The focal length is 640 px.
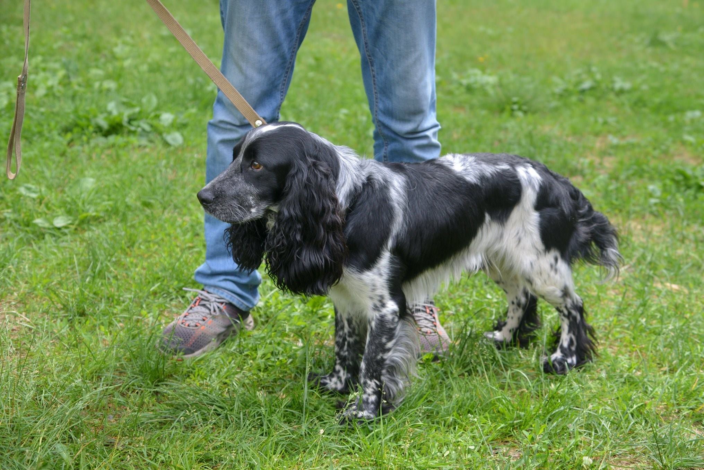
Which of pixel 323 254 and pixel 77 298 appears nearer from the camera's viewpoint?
pixel 323 254

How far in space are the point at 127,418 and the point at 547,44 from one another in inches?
414

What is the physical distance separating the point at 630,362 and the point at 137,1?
31.3 feet

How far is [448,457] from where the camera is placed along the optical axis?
2.45 meters

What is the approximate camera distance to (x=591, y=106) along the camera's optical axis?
796 cm

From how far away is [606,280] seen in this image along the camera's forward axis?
138 inches

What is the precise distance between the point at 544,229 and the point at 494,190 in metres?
0.33

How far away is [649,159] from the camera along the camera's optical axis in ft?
20.2

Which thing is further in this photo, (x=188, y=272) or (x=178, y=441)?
(x=188, y=272)

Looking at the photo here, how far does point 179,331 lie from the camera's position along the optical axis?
3.11 meters

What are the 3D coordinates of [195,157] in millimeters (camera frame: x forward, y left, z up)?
(5285, 1287, 635)

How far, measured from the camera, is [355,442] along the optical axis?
2.49m

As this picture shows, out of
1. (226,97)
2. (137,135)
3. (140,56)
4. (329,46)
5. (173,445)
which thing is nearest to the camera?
(173,445)

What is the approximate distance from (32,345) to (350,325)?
1.45 m

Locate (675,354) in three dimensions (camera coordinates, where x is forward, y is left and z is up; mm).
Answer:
(3184, -1600, -592)

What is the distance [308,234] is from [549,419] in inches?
49.4

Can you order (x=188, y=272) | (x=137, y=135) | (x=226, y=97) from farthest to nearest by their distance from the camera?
(x=137, y=135) > (x=188, y=272) > (x=226, y=97)

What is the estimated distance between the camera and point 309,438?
8.35 ft

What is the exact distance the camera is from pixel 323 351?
3.21 metres

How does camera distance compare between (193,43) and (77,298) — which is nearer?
(193,43)

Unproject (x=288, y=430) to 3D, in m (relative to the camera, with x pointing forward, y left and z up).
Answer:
(2.57, 0.25, -0.78)

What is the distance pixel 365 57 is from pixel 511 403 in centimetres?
174

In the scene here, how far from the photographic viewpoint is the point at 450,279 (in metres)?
3.05
